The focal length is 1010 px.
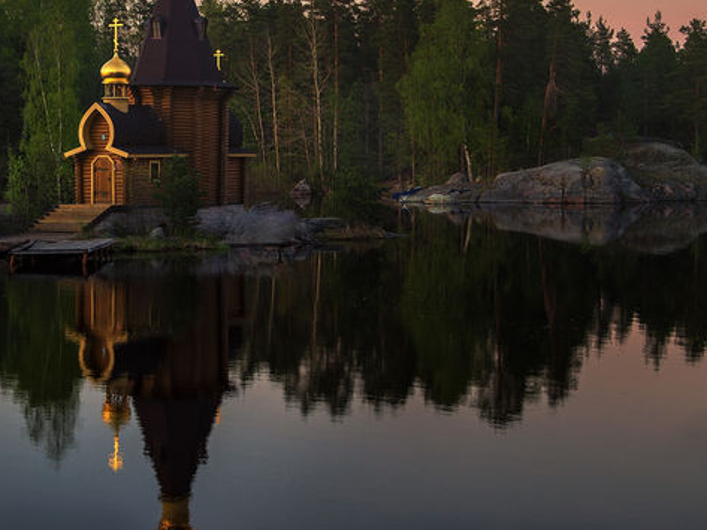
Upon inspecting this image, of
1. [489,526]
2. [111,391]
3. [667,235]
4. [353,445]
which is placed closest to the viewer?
[489,526]

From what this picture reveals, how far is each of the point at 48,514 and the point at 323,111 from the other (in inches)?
2694

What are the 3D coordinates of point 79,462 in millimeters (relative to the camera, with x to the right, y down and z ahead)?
(-3378, 2436, 12336)

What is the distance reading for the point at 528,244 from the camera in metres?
43.1

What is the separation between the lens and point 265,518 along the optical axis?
1063cm

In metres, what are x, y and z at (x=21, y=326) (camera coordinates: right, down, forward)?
(-7.16, 1.33, 21.40)

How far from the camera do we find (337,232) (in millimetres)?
44657

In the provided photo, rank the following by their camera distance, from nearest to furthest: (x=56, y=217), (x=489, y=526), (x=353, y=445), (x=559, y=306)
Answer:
1. (x=489, y=526)
2. (x=353, y=445)
3. (x=559, y=306)
4. (x=56, y=217)

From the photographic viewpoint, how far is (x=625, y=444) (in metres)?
13.7

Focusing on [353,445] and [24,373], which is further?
[24,373]

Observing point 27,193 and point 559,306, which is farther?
point 27,193

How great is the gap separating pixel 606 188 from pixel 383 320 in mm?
60189

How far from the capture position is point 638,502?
11398mm

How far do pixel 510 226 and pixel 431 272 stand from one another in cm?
2353

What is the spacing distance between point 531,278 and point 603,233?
20.0 metres

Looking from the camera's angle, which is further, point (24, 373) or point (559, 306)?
point (559, 306)

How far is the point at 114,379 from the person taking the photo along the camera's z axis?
54.1 feet

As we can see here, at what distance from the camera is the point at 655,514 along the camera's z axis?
1105cm

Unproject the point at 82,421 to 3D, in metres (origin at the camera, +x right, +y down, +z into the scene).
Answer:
(-3.83, 2.22, 14.13)

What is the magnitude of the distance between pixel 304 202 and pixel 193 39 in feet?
43.5

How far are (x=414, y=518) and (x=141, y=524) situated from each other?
2832mm

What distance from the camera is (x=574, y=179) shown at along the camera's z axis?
79.6m

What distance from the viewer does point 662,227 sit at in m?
55.0
